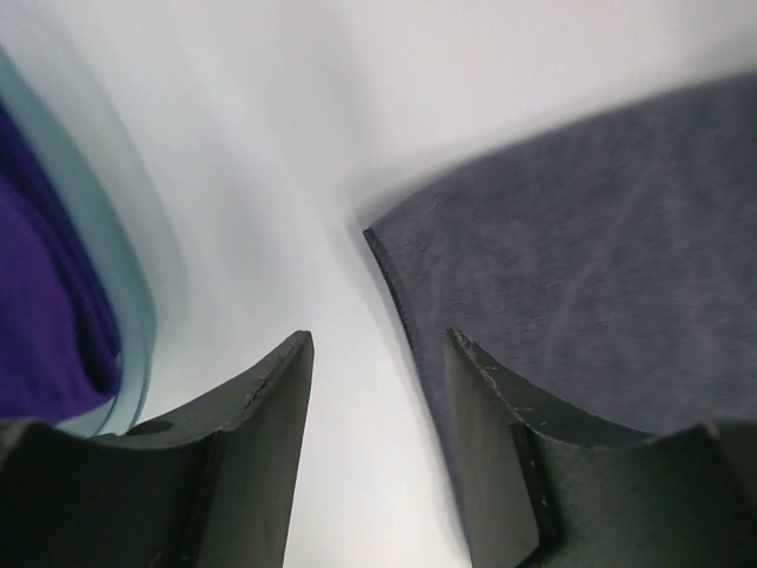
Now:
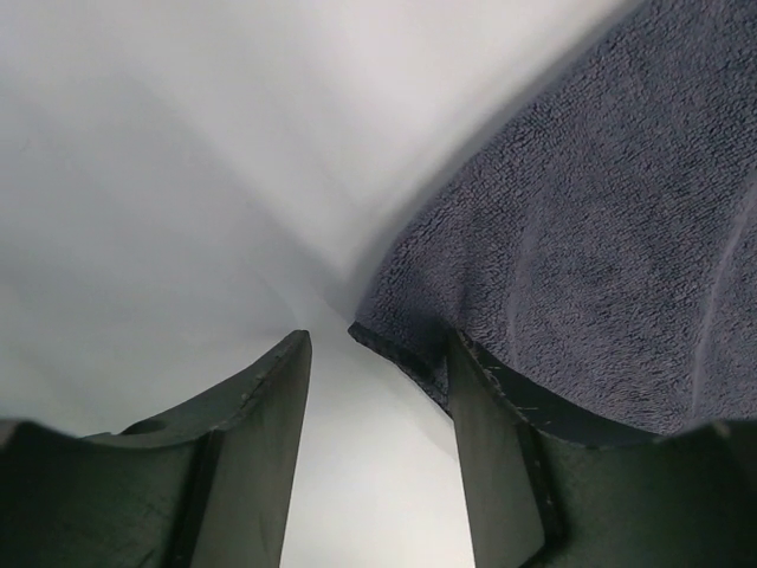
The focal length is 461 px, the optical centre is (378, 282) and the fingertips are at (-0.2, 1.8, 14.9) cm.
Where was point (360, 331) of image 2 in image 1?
[370, 235]
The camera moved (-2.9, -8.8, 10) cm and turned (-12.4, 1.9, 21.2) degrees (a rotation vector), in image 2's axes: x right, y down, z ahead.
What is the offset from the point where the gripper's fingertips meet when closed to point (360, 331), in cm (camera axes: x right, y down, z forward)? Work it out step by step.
In image 1: (370, 235)
Lens distortion: small
Without the rotation = (370, 235) rotated by (12.4, -1.9, -21.2) degrees = (318, 142)
Disparity in y = 142 - 331 = -189 px
Pixels from centre = 142 - 282 = -140 px
Depth = (focal length * move down - pixels from centre * move ahead) / disparity = (461 * (-8.8) - (-140) * 10) / (-189) = (-4056.8 - (-1400)) / (-189) = -2656.8 / (-189) = 14.1 cm
Right of the camera = (x - centre x) * depth / focal length = (360 - 378) * 14.1 / 461 = -0.6 cm
Down from the camera = (y - centre y) * depth / focal length = (331 - 282) * 14.1 / 461 = 1.5 cm
From the fingertips = (right, down, depth) - fingertips = (-0.6, 1.5, 14.1) - (-0.2, 1.8, 14.9) = (-0.4, -0.3, -0.8) cm
Would closing now pinch that exact spot? yes
